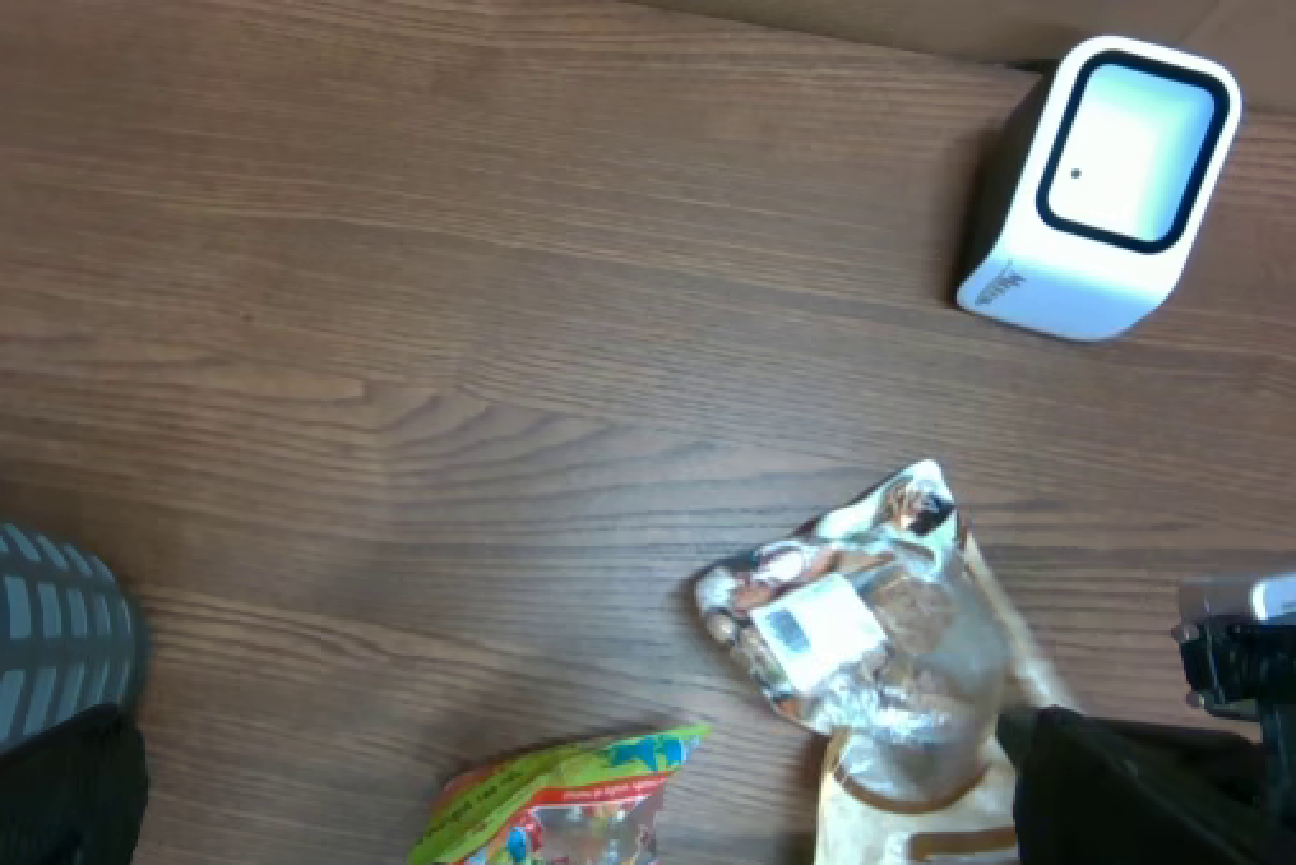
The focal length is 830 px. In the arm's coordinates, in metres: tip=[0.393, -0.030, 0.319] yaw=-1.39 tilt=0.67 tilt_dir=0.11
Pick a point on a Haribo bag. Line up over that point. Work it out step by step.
Haribo bag: at (554, 830)
Where the gripper would land: (530, 663)
Offset right in the image ≈ 0.011 m
Offset up in the image ≈ -0.069 m
Image right, in the arm's axes = (cos(yaw), sin(yaw)) = (cos(-1.39), sin(-1.39)) = (0.180, -0.984)
Image up, in the arm's axes = (-sin(yaw), cos(yaw)) = (0.984, 0.180)
Move = offset right × image right + offset up × image up = 0.011 × (0.180, -0.984) + (-0.069) × (0.984, 0.180) = (-0.066, -0.023) m
Target = tip + move = (0.393, -0.030) + (-0.066, -0.023) = (0.327, -0.053) m
Length of the move = √((-0.066)² + (-0.023)²) = 0.070 m
Lined up already (within 0.02 m)? 0.070 ≥ 0.02, so no
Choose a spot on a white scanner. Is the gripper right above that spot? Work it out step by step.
White scanner: at (1098, 187)
Where the gripper would land: (530, 663)
Offset right in the image ≈ 0.269 m
Offset up in the image ≈ 0.226 m
Image right, in the arm's axes = (cos(yaw), sin(yaw)) = (cos(-1.39), sin(-1.39)) = (0.180, -0.984)
Image up, in the arm's axes = (-sin(yaw), cos(yaw)) = (0.984, 0.180)
Move = offset right × image right + offset up × image up = 0.269 × (0.180, -0.984) + 0.226 × (0.984, 0.180) = (0.271, -0.224) m
Target = tip + move = (0.393, -0.030) + (0.271, -0.224) = (0.664, -0.254) m
Length of the move = √(0.271² + (-0.224)²) = 0.352 m
Lined up (within 0.02 m)? 0.352 ≥ 0.02, so no
